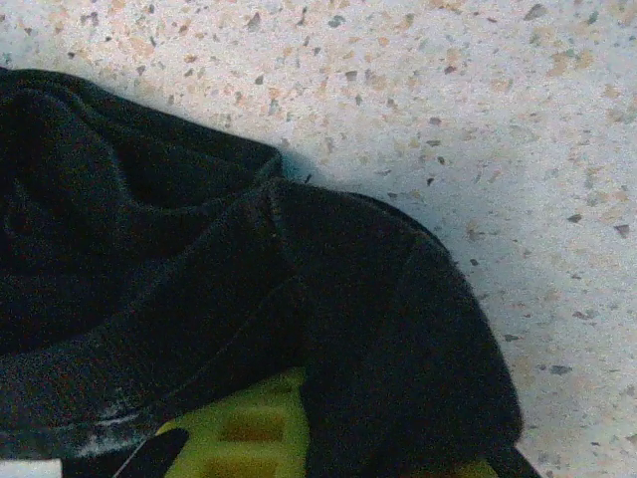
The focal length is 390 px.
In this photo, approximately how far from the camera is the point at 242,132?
3.71 inches

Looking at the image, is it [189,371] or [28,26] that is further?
[28,26]

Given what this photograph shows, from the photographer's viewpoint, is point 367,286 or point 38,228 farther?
point 38,228

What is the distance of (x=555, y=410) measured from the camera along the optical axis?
8.3 cm

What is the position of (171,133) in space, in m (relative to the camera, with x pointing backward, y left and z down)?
(-0.094, 0.036, -0.026)

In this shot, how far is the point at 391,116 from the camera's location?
84mm

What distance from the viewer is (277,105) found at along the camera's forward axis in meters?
0.09

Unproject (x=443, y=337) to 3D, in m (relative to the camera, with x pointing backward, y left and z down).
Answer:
(-0.060, -0.019, 0.015)

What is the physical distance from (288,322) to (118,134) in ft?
0.20

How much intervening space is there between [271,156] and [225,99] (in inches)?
0.75

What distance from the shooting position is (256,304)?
0.245 feet

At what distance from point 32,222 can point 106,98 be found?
0.122 ft

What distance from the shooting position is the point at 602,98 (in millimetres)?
72

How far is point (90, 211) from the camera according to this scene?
0.310 ft

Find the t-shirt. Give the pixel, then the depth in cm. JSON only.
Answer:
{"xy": [199, 269], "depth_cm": 7.1}

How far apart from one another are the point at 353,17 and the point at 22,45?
9.6 cm

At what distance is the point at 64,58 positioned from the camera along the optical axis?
0.11 meters
